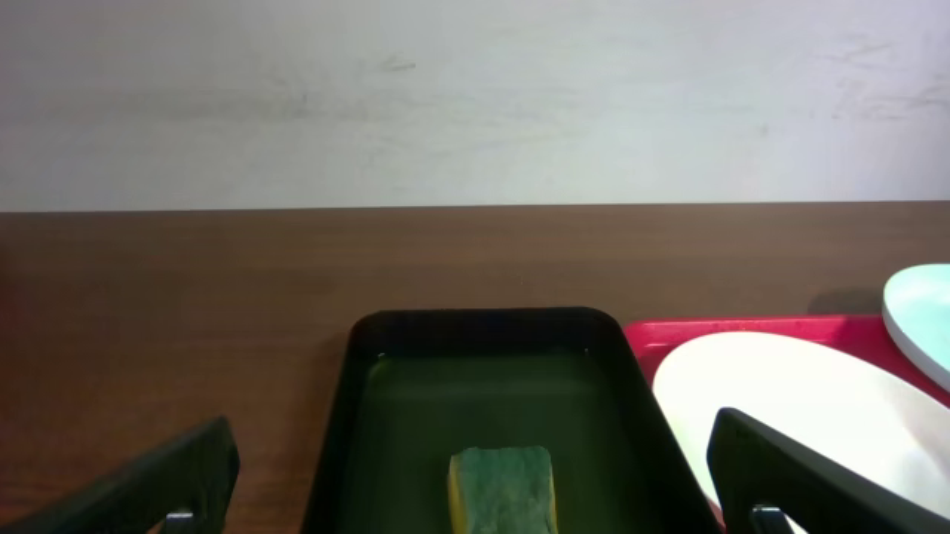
For alignment with the white plate at pixel (839, 405), the direction of travel is right.
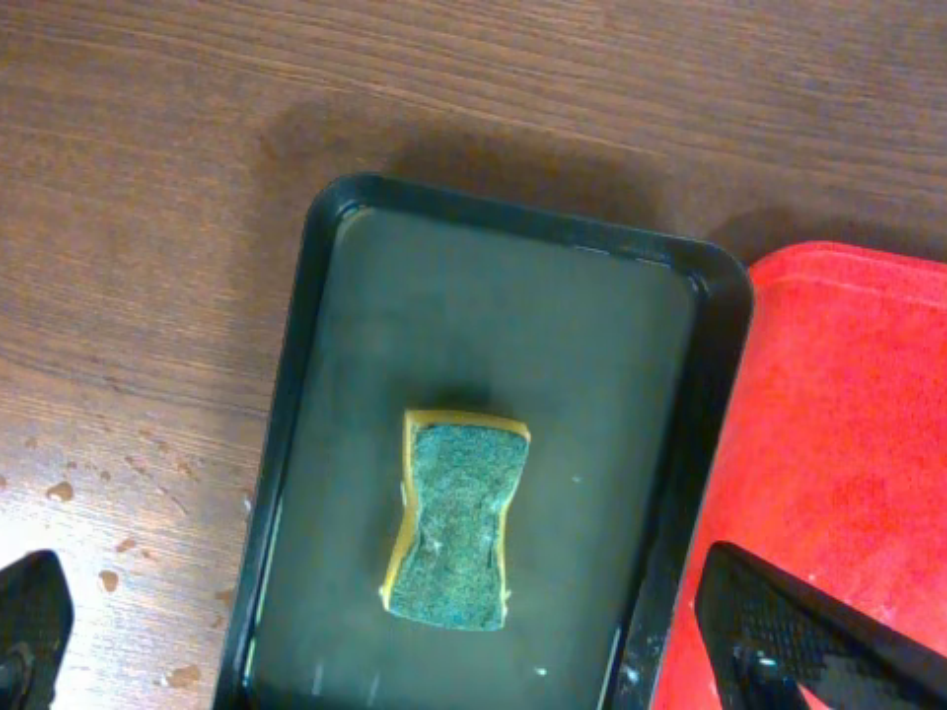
For alignment with the sponge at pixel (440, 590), the direction of travel is right.
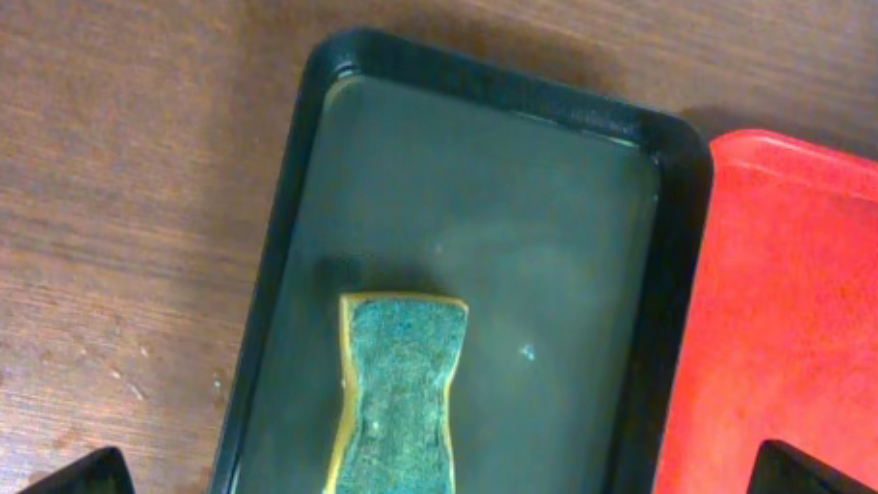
For alignment with the red tray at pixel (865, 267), the direction of travel is right.
